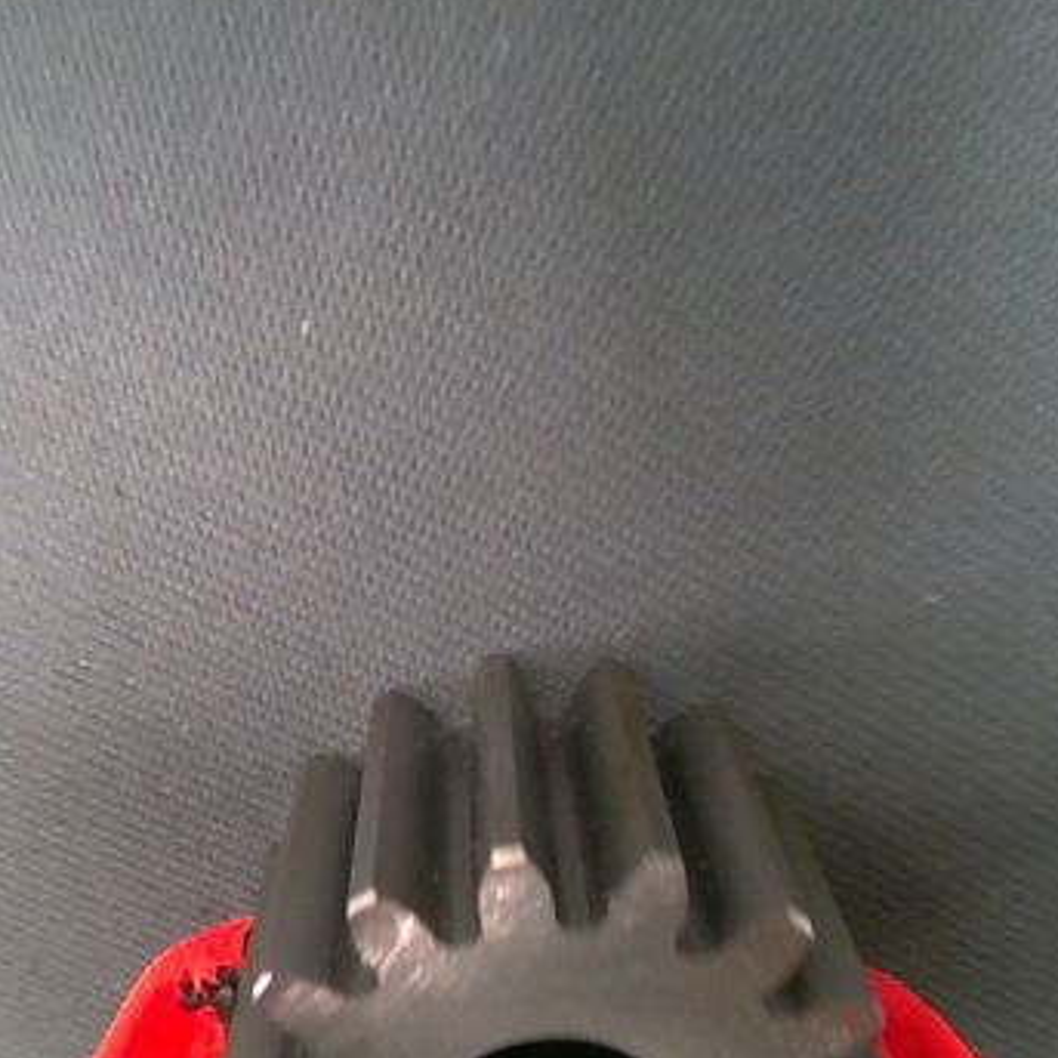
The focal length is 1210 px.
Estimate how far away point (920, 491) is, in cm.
8.2
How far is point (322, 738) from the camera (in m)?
0.09
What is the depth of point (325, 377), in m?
0.08
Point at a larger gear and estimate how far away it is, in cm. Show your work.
Location: (556, 1019)
Opposite edges: (244, 990), (873, 1008)
Apparent span = sqrt((873 - 244)^2 + (1008 - 990)^2) = 629 px
Real span: about 3.6 cm
Distance from the camera = focal length * real span / apparent span = 1210 * 3.6 / 629 = 6.9 cm
